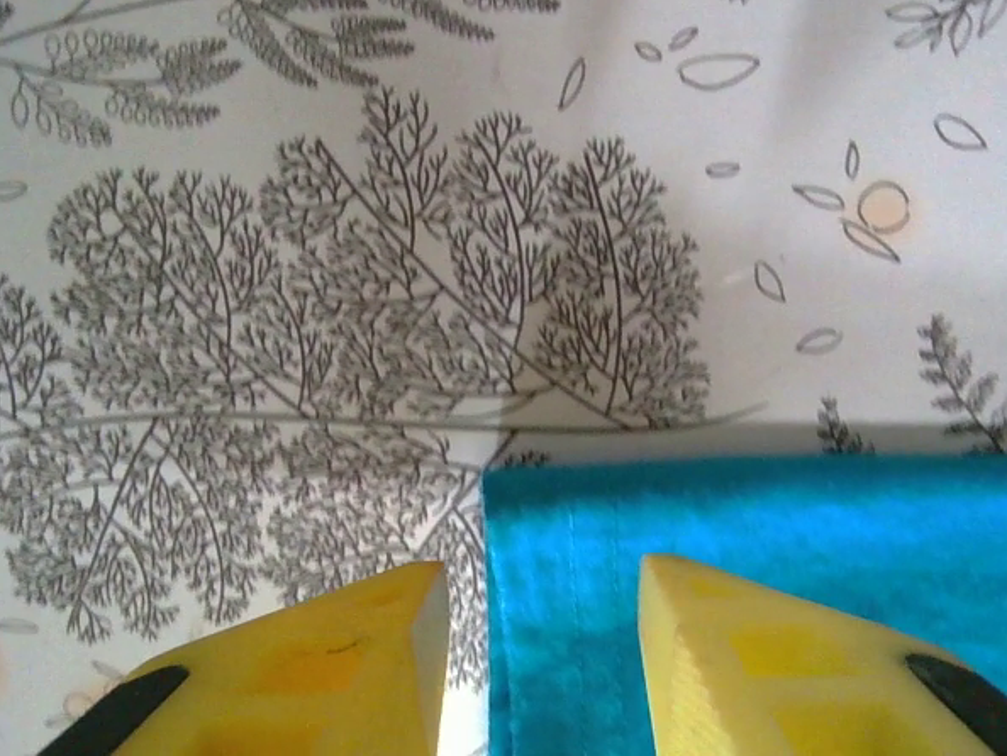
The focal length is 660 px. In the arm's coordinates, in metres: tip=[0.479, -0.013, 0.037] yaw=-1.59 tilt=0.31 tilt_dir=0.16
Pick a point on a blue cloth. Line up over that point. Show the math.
Blue cloth: pixel (945, 551)
Spot straight below the gripper: (548, 549)
Offset right in the picture ≈ 0.062 m
Offset up in the picture ≈ 0.000 m
Picture right, in the arm's axes = (cos(yaw), sin(yaw)) = (cos(-1.59), sin(-1.59)) = (-0.019, -1.000)
Picture up, in the arm's axes = (-sin(yaw), cos(yaw)) = (1.000, -0.019)
Move = offset right × picture right + offset up × picture up = 0.062 × (-0.019, -1.000) + 0.000 × (1.000, -0.019) = (-0.001, -0.062) m
New position = tip + move = (0.479, -0.013) + (-0.001, -0.062) = (0.478, -0.075) m
Distance to move = √((-0.001)² + (-0.062)²) = 0.062 m
Lined up before moving (within 0.02 m)? 0.062 ≥ 0.02, so no
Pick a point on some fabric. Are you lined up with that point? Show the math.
Fabric: pixel (361, 226)
Spot straight below the gripper: (548, 549)
Offset right in the picture ≈ -0.029 m
Offset up in the picture ≈ 0.052 m
Picture right, in the arm's axes = (cos(yaw), sin(yaw)) = (cos(-1.59), sin(-1.59)) = (-0.019, -1.000)
Picture up, in the arm's axes = (-sin(yaw), cos(yaw)) = (1.000, -0.019)
Move = offset right × picture right + offset up × picture up = -0.029 × (-0.019, -1.000) + 0.052 × (1.000, -0.019) = (0.053, 0.028) m
New position = tip + move = (0.479, -0.013) + (0.053, 0.028) = (0.532, 0.015) m
Distance to move = √(0.053² + 0.028²) = 0.060 m
Lined up (within 0.02 m)? 0.060 ≥ 0.02, so no
